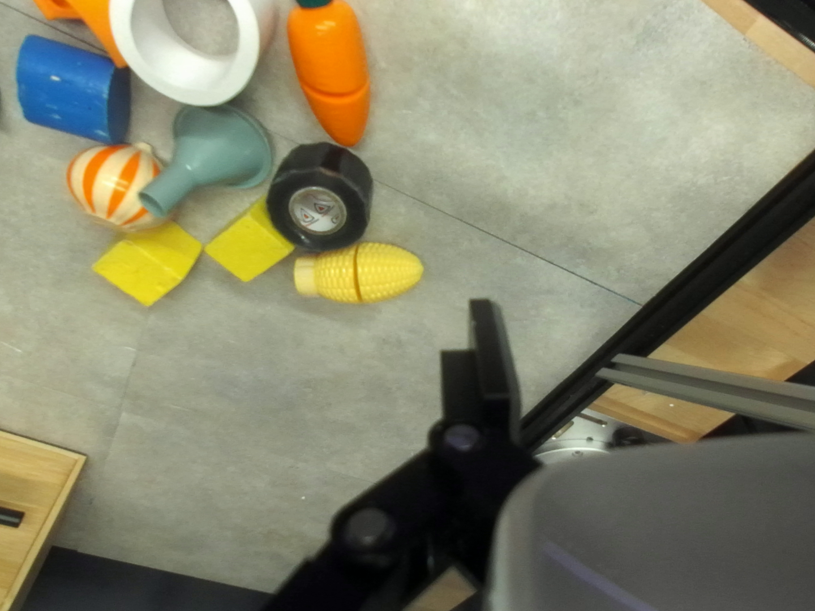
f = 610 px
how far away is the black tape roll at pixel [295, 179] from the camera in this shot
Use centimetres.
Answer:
32.2 cm from the camera.
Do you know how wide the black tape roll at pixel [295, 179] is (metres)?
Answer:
That'd be about 0.054 m.
